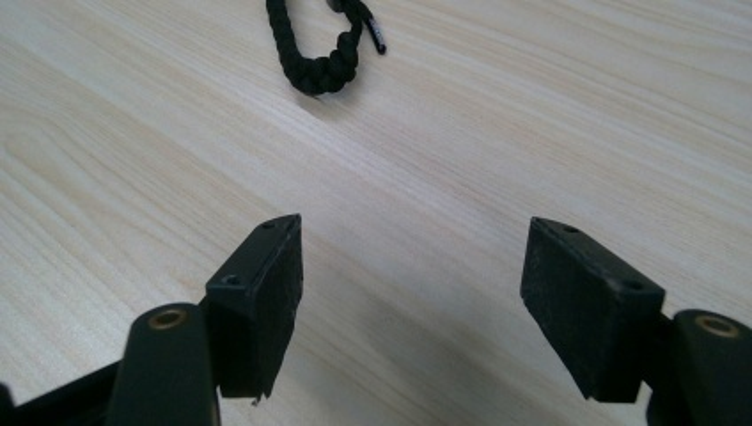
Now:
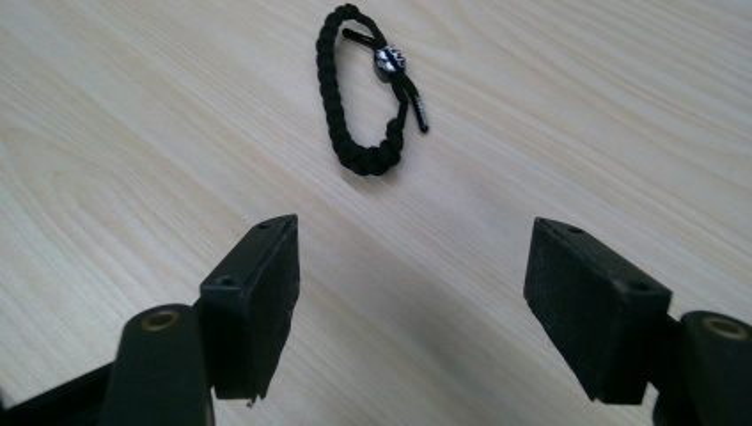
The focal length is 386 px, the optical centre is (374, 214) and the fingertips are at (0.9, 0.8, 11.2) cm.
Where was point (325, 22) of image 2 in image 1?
out of view
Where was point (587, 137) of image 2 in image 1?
[556, 45]
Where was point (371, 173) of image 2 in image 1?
[326, 90]
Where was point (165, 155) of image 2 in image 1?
[106, 97]
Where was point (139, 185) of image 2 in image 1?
[74, 127]
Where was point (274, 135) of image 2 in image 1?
[223, 70]
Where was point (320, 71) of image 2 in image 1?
[268, 3]
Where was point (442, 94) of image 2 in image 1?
[399, 18]
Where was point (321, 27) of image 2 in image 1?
out of view
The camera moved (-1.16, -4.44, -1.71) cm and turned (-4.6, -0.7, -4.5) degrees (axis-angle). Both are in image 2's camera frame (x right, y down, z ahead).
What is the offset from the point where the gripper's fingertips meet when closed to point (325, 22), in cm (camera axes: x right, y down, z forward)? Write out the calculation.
Same point in image 1: out of view, so can't triangulate
Estimated depth ≈ 18.4 cm
Right of the camera = (x - centre x) × depth / focal length = (325 - 374) × 18.4 / 386 = -2.3 cm
Down from the camera = (y - centre y) × depth / focal length = (22 - 214) × 18.4 / 386 = -9.2 cm
Offset = (right, down, depth) - fingertips = (-2.3, -9.2, 18.4) - (0.9, 0.8, 11.2) = (-3.2, -10.0, 7.2) cm
Between the fingers? no
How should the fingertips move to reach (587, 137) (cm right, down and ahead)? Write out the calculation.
Same point in image 1: (556, 45)
Lens distortion: small
Without the rotation = (556, 45) rotated by (4.6, 0.7, 4.5) degrees = (583, 21)
Parallax in y = 21 - 137 = -116 px
Pixels from centre = 21 - 214 = -193 px
Depth = (focal length × move down - pixels from centre × move ahead) / parallax = (386 × (-4.44) - (-193) × (-1.71)) / (-116) = (-1713.84 - 330.03) / (-116) = -2043.87 / (-116) = 17.6 cm
Right of the camera = (x - centre x) × depth / focal length = (587 - 374) × 17.6 / 386 = 9.7 cm
Down from the camera = (y - centre y) × depth / focal length = (137 - 214) × 17.6 / 386 = -3.5 cm
Offset = (right, down, depth) - fingertips = (9.7, -3.5, 17.6) - (0.9, 0.8, 11.2) = (8.8, -4.3, 6.4) cm
Between the fingers? no
